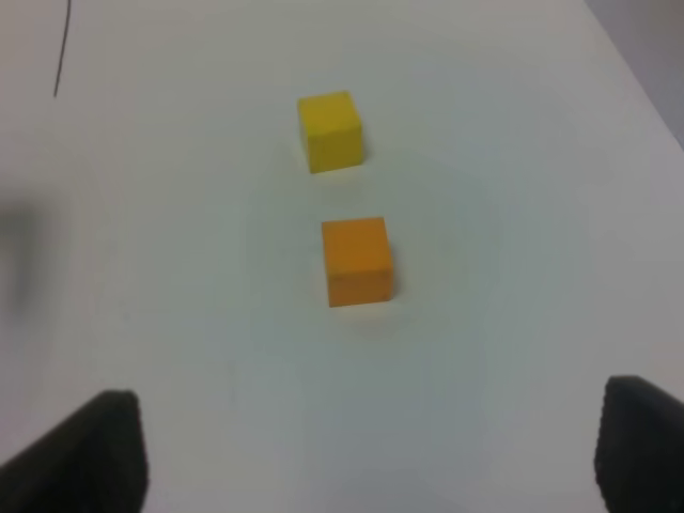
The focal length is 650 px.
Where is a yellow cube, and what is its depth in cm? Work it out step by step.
Pixel: (328, 117)
Endpoints: (325, 95), (338, 168)
Apparent size = √((338 - 325)² + (168 - 95)²) = 74 px
True size ≈ 5.4 cm
Distance = focal length · true size / apparent size = 650 · 5.4 / 74 = 47.4 cm
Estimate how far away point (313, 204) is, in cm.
47.0
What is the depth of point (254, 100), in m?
0.541
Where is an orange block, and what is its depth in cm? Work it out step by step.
Pixel: (359, 269)
Endpoints: (354, 220), (362, 303)
Apparent size = √((362 - 354)² + (303 - 220)²) = 83 px
True size ≈ 5.3 cm
Distance = focal length · true size / apparent size = 650 · 5.3 / 83 = 41.5 cm
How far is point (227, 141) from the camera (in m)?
0.510
